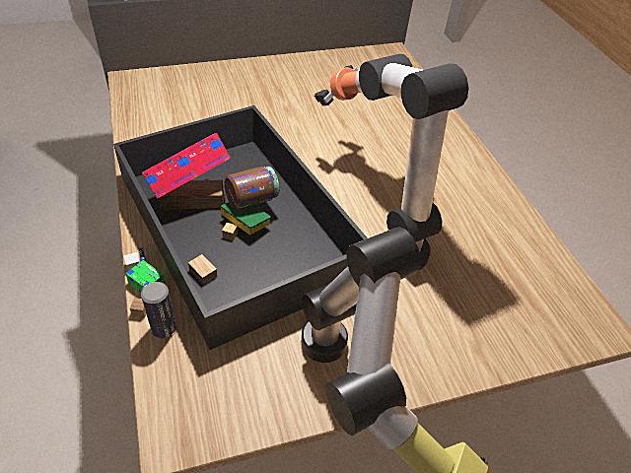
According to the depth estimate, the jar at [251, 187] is 129 cm from the camera.
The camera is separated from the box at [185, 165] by 130 cm.
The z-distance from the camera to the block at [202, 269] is 123 cm.
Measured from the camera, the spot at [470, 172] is 157 cm away.
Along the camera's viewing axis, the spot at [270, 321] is 118 cm out.
